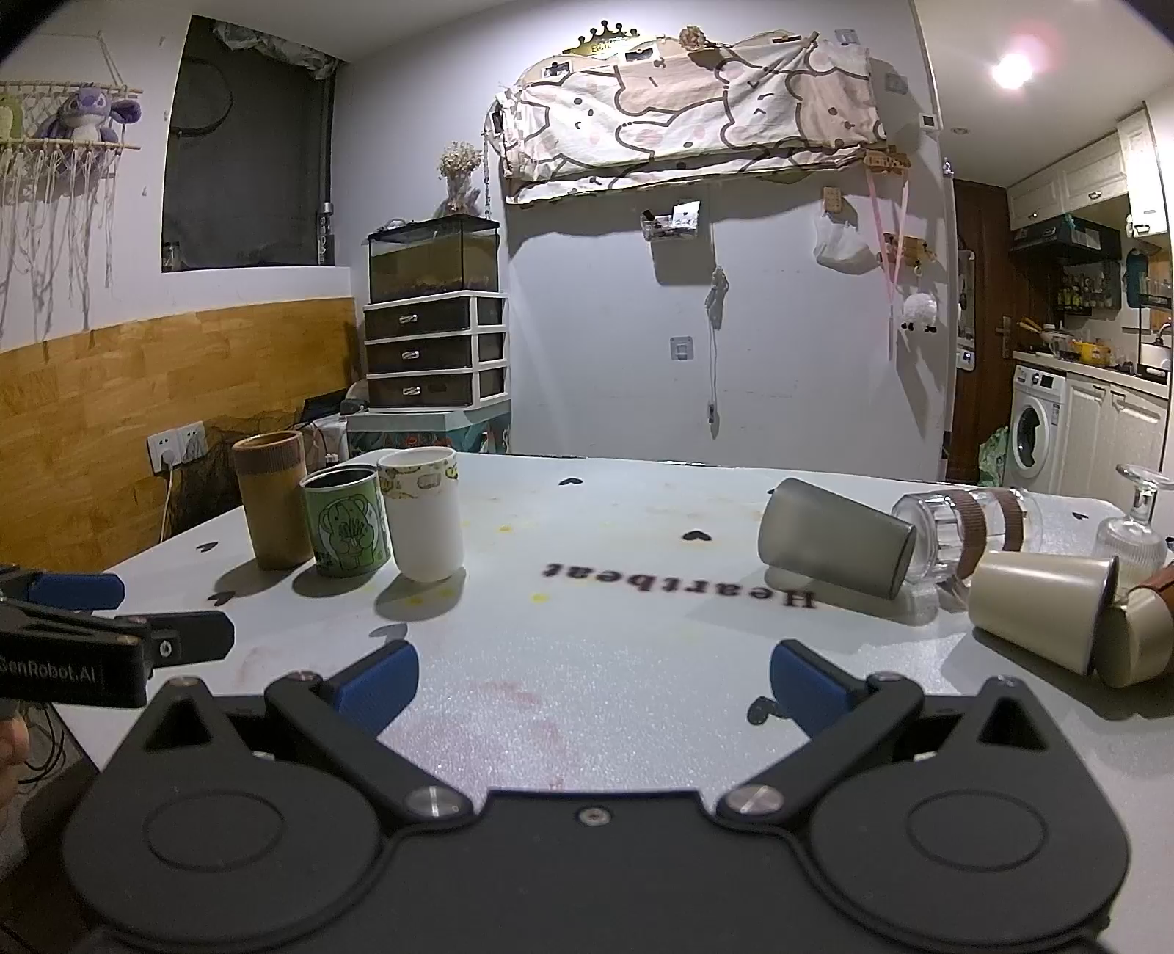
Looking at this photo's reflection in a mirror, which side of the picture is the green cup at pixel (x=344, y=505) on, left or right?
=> right
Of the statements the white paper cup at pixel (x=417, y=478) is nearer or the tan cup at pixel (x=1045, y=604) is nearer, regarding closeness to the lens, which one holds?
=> the tan cup is nearer
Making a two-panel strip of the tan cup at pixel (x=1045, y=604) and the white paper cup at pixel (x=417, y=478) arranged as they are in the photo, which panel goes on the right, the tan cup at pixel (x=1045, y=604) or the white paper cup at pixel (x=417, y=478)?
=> the tan cup
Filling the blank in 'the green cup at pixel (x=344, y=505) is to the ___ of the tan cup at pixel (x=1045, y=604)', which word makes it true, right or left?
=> left
